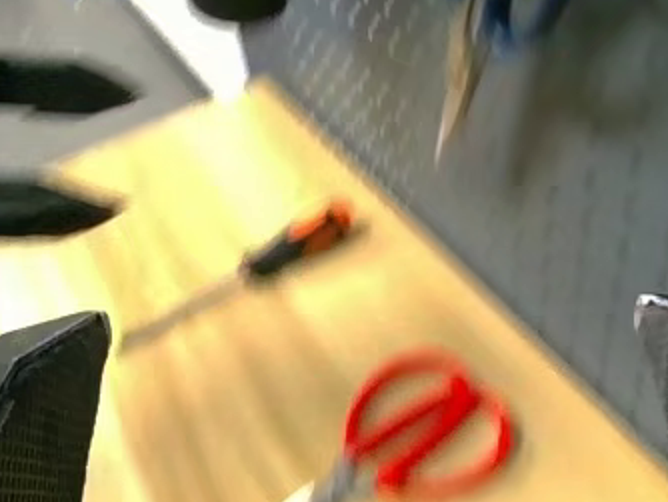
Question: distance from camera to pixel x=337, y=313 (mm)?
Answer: 489mm

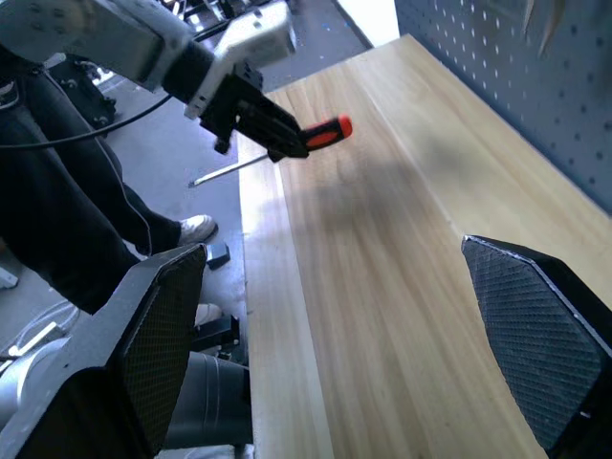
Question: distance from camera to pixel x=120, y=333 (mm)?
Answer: 62mm

